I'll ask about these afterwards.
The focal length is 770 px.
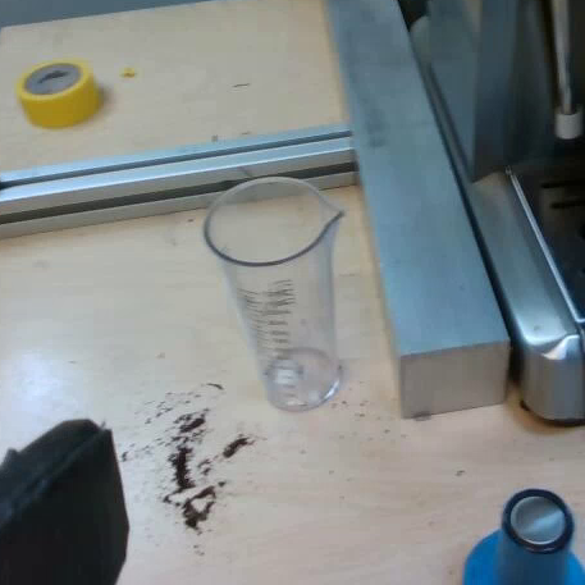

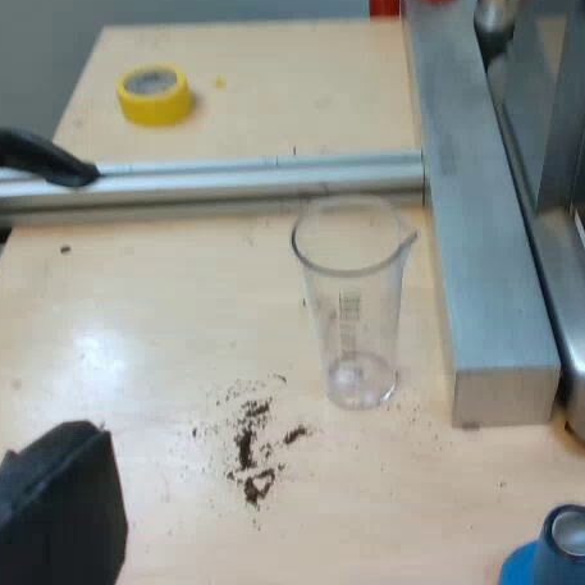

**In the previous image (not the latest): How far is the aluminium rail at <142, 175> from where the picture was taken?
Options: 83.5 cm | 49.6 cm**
49.6 cm

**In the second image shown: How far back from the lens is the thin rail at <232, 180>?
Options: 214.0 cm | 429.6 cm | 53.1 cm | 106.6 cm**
53.1 cm

